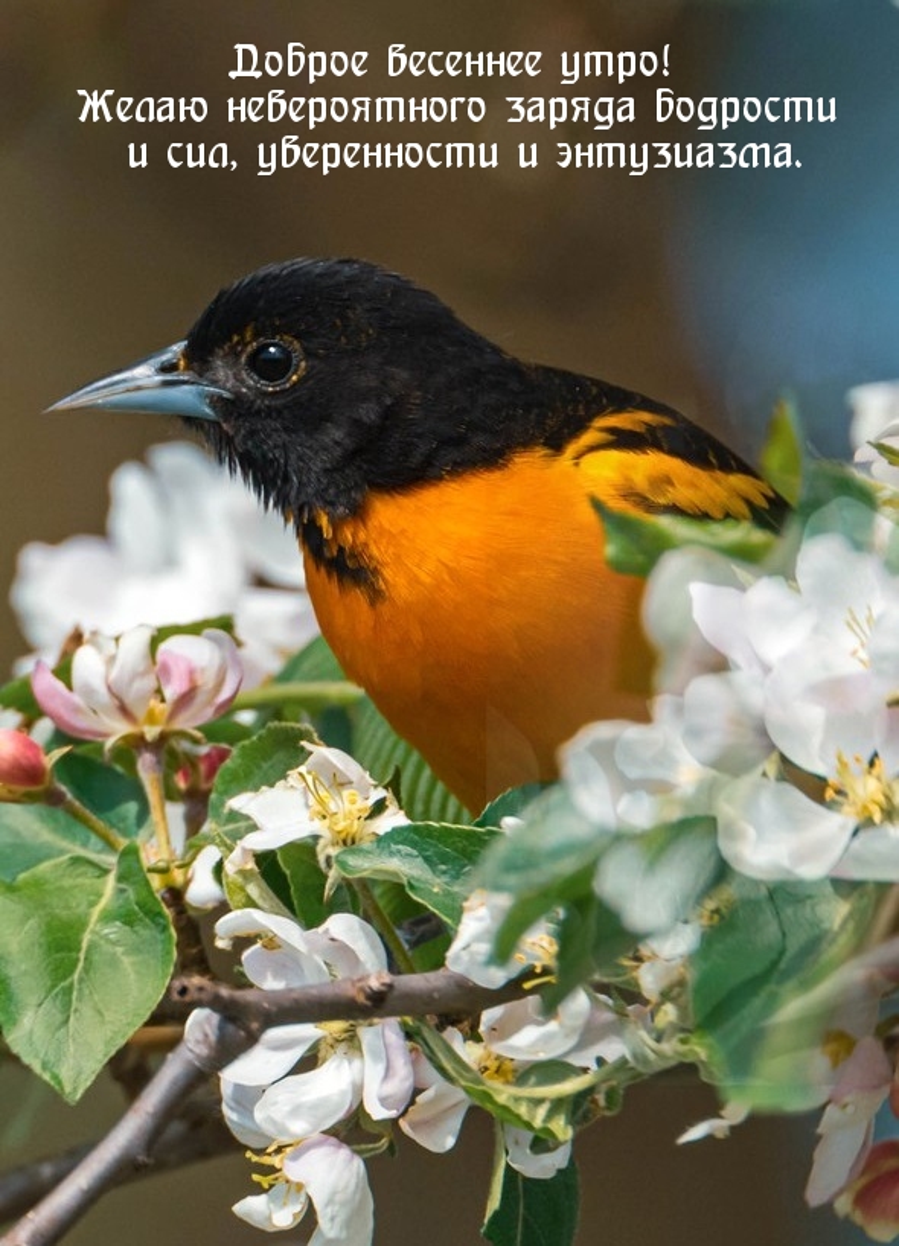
Determine whether the apple blossom at [172, 564] or the blossom cluster at [372, 1056] is closer to the camera.
Comparing how far the apple blossom at [172, 564] and the blossom cluster at [372, 1056] are from the camera, the nearer is the blossom cluster.
Determine whether point [49, 801] or the black and orange bird at [441, 503] is closer to the camera.
Comparing how far point [49, 801] and the black and orange bird at [441, 503] are from the camera, the nearer is point [49, 801].
what depth is point [569, 629] at
The range from the camera to point [569, 629] is 374 millimetres.
distance from camera to point [441, 383]?
The camera's distance to point [441, 383] comes out to 415 millimetres.
How far apart are the black and orange bird at [441, 503] and the blossom cluster at [372, 1056] in real space, point to point?
As the crow flies, the black and orange bird at [441, 503] to the blossom cluster at [372, 1056] is 132 millimetres.
